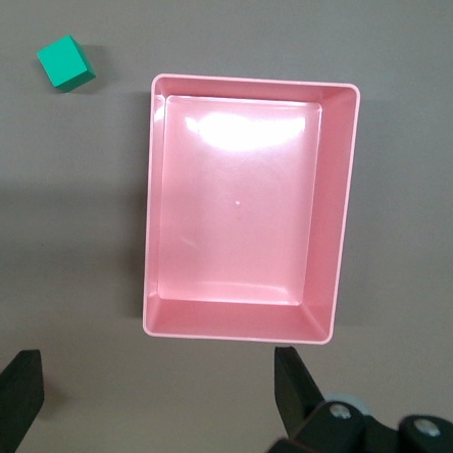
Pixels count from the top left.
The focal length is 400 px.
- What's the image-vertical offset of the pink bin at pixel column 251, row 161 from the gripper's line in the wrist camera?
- up 8.1 centimetres
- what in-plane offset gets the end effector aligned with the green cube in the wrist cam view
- left 13.6 centimetres, up 20.2 centimetres
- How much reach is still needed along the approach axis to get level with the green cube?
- 35.8 centimetres
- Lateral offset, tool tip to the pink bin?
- right 10.8 centimetres
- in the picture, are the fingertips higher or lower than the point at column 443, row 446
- higher
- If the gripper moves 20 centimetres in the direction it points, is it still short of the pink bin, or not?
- yes
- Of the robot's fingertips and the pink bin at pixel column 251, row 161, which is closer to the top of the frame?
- the pink bin at pixel column 251, row 161
